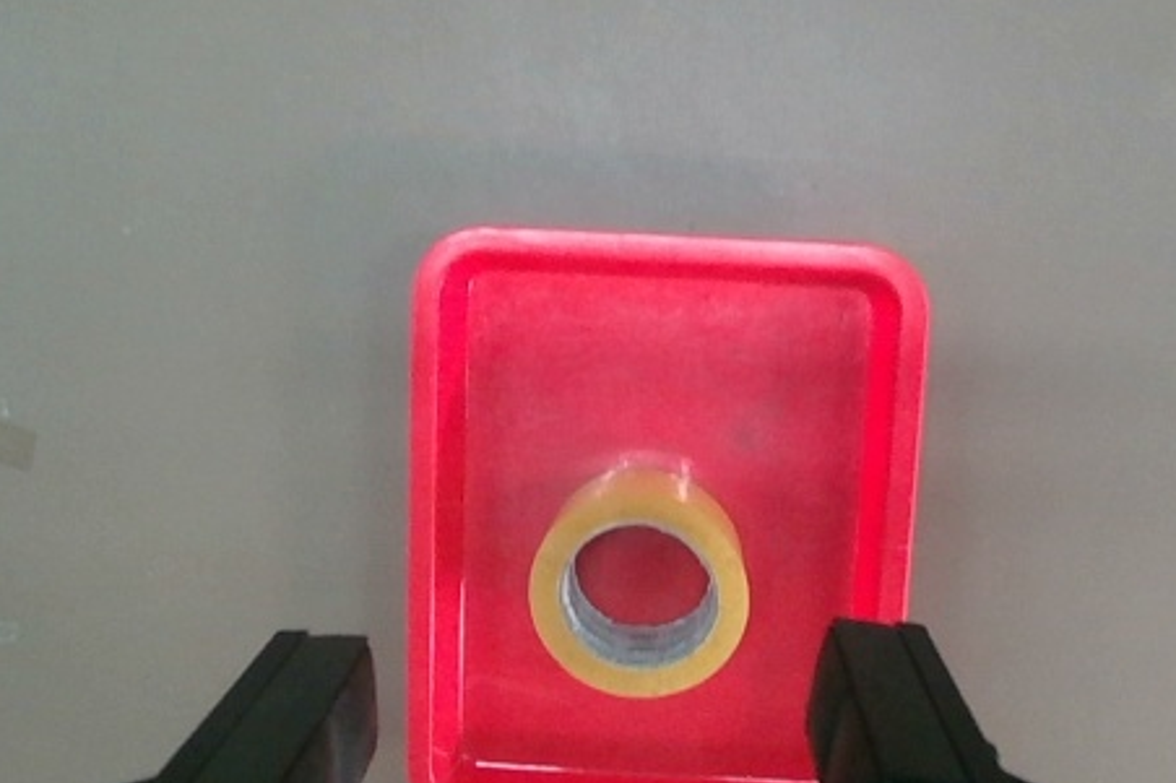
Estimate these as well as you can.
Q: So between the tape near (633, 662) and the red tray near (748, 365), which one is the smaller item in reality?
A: The tape
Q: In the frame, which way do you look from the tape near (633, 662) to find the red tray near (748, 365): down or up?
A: Up
